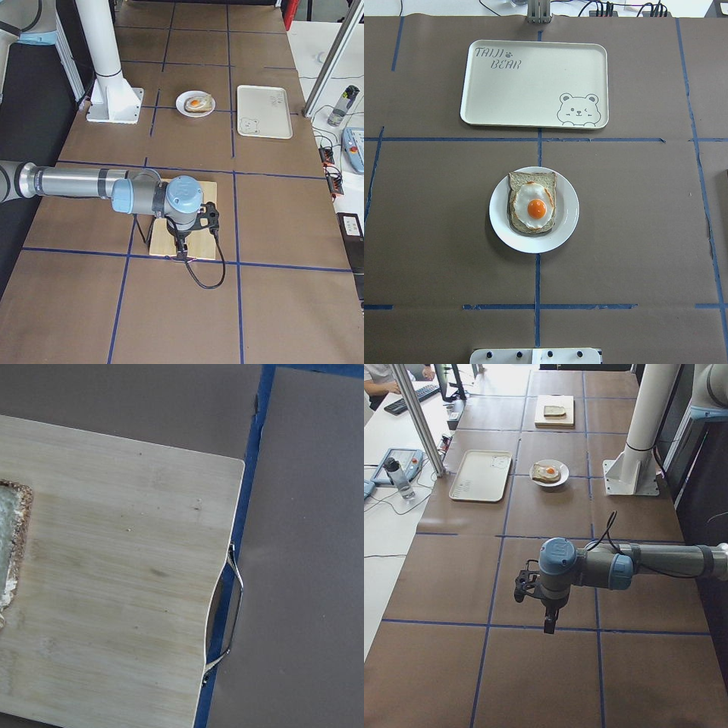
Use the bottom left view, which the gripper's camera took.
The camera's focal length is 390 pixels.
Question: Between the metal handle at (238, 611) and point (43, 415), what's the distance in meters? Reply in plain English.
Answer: About 0.228 metres, straight-line.

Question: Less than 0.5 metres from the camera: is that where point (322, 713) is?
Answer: yes

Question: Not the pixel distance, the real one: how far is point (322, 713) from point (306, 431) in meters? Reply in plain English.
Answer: approx 0.225 metres

